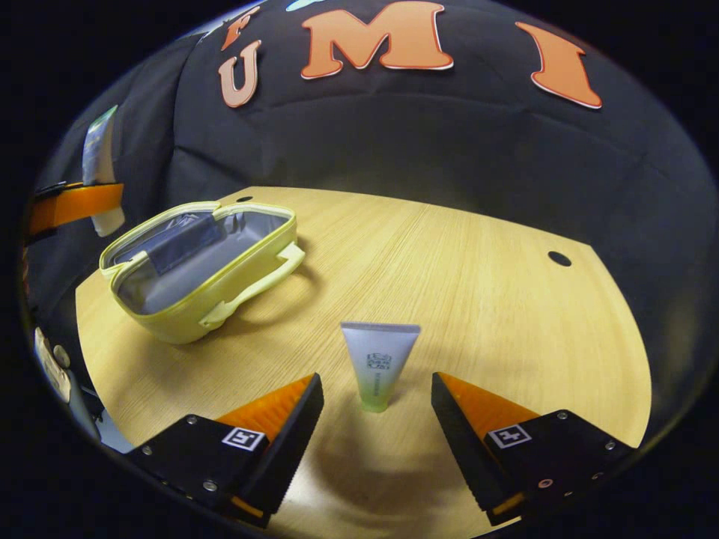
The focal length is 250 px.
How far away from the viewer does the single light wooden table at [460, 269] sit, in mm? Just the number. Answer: 342
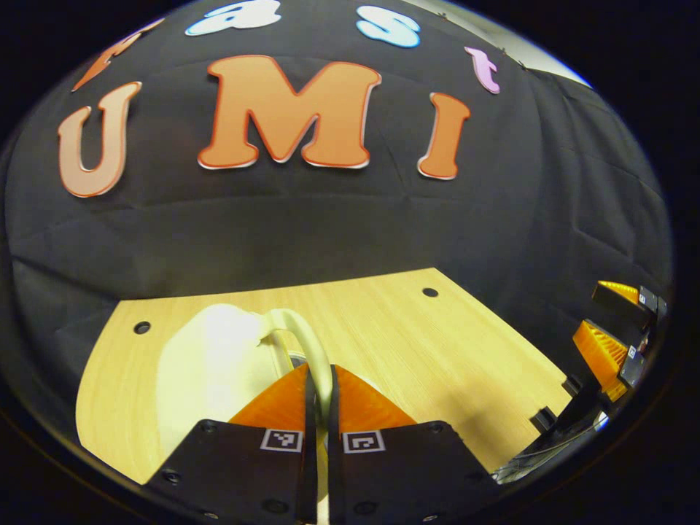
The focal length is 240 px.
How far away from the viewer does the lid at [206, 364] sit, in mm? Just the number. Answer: 138
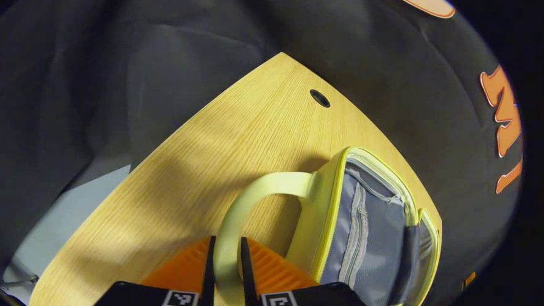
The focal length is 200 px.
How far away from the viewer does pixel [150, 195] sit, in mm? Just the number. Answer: 139
